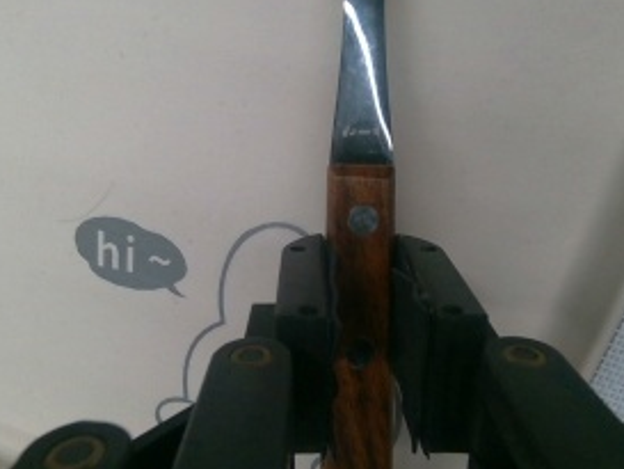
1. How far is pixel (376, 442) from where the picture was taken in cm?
About 9.0 cm.
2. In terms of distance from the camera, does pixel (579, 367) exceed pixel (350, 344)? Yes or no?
Yes.
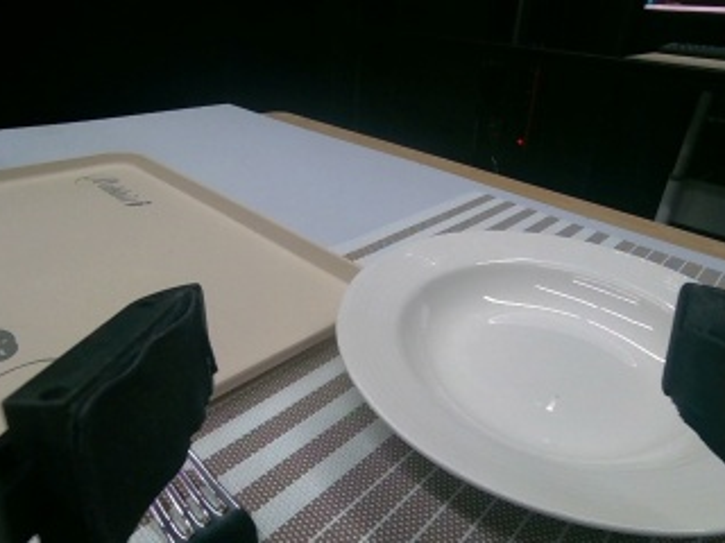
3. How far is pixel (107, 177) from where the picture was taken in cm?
About 47.8 cm.
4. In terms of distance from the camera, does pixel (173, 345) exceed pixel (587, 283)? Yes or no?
No.
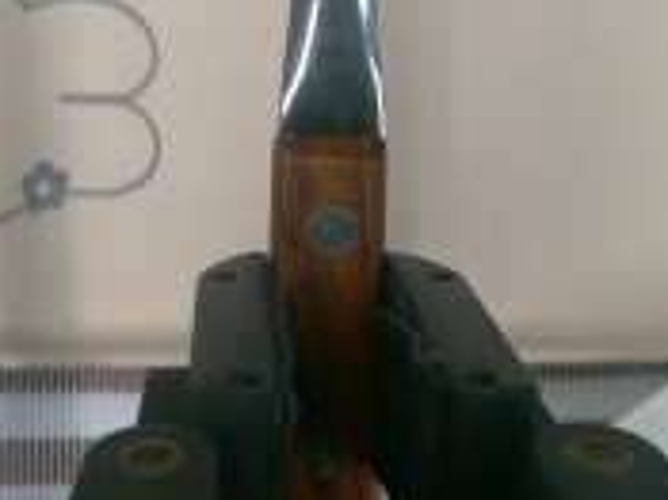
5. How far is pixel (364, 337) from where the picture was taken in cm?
About 9.0 cm.
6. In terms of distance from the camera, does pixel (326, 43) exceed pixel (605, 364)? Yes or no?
No.
